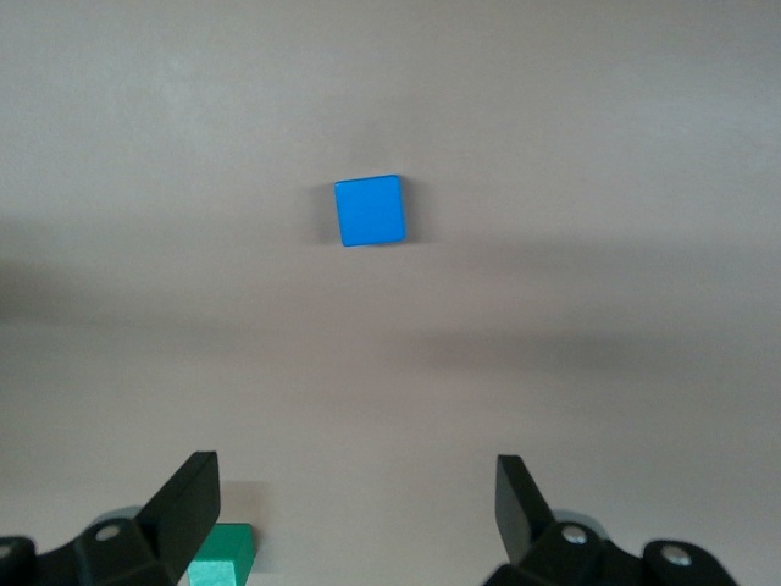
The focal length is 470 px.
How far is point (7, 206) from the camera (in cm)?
40.8
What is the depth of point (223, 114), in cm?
38.5
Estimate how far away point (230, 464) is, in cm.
47.5
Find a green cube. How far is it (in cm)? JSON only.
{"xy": [223, 560], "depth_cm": 45.4}
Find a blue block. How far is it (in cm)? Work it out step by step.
Location: (370, 208)
Edges: (367, 178), (373, 243)
Size in the image = √((373 − 367)² + (243 − 178)²) = 65 px
True size ≈ 4.8 cm
Distance = focal length × true size ÷ size in the image = 470 × 4.8 ÷ 65 = 34.7 cm
